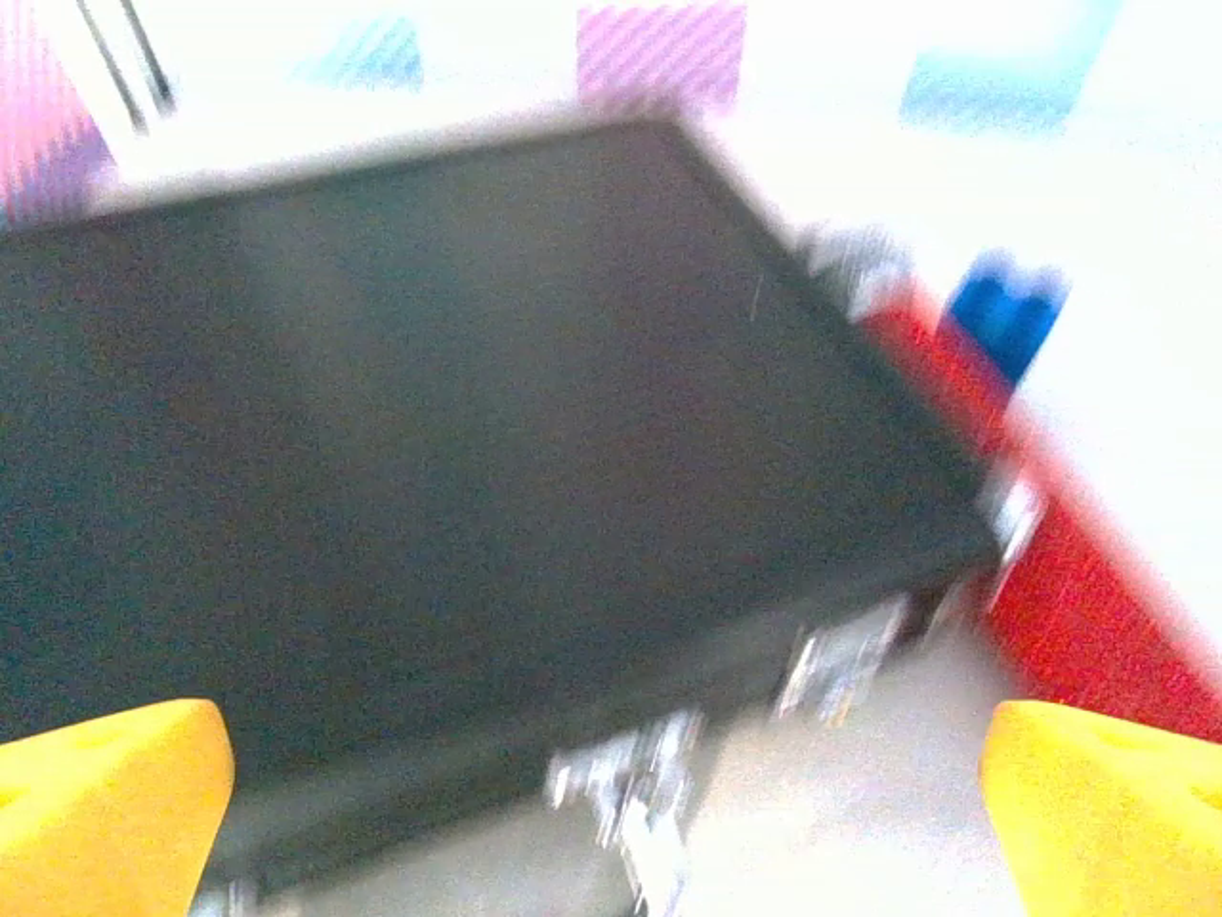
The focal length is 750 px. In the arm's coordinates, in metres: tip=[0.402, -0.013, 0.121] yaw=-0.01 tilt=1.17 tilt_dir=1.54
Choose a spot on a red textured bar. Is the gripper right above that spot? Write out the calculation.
Red textured bar: pixel (1083, 621)
Where the gripper would land: (592, 905)
Gap right in the picture ~ 0.117 m
Gap up in the picture ~ 0.052 m
Picture right, in the arm's axes = (cos(yaw), sin(yaw)) = (cos(-0.01), sin(-0.01)) = (1.000, -0.010)
Picture up, in the arm's axes = (-sin(yaw), cos(yaw)) = (0.010, 1.000)
Move = gap right * picture right + gap up * picture up = 0.117 * (1.000, -0.010) + 0.052 * (0.010, 1.000) = (0.118, 0.051) m
Goal = tip + move = (0.402, -0.013) + (0.118, 0.051) = (0.520, 0.038) m
Length of the move = sqrt(0.118**2 + 0.051**2) = 0.129 m
Lined up (within 0.02 m)? 0.129 >= 0.02, so no
